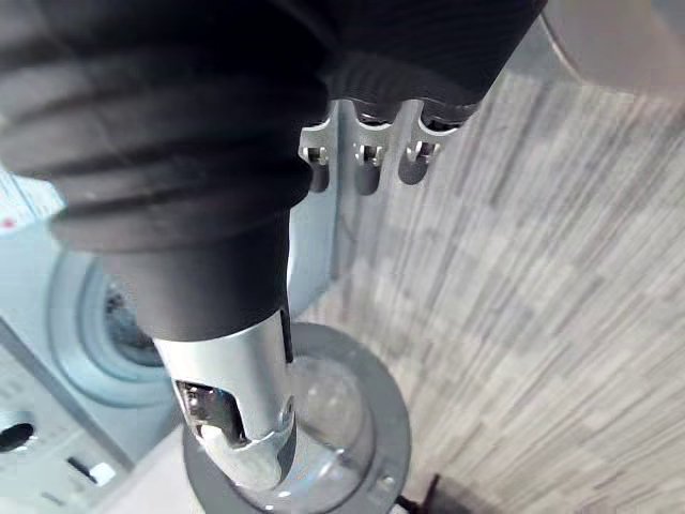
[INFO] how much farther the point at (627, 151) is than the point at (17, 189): 18.0 cm.
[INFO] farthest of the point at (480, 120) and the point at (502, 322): The point at (502, 322).
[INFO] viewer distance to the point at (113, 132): 4.0 cm.
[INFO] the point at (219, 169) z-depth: 4.6 cm.
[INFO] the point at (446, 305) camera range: 83.3 cm.
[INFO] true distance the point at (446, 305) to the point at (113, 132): 86.0 cm.
